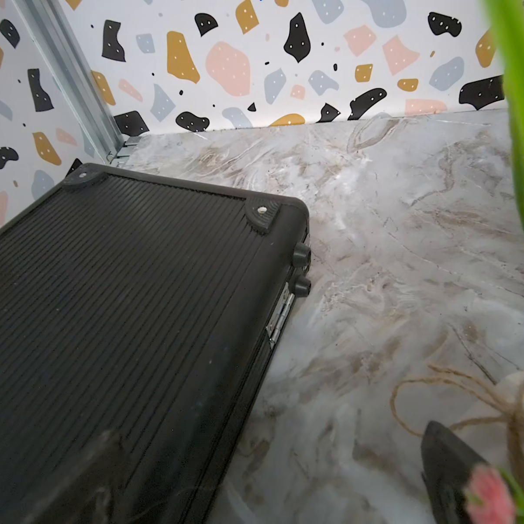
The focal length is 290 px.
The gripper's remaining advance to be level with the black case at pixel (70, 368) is 40 mm.
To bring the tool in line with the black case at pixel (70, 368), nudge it left.
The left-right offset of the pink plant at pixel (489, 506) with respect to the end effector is 48 mm right.
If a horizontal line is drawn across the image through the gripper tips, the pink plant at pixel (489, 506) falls below it.
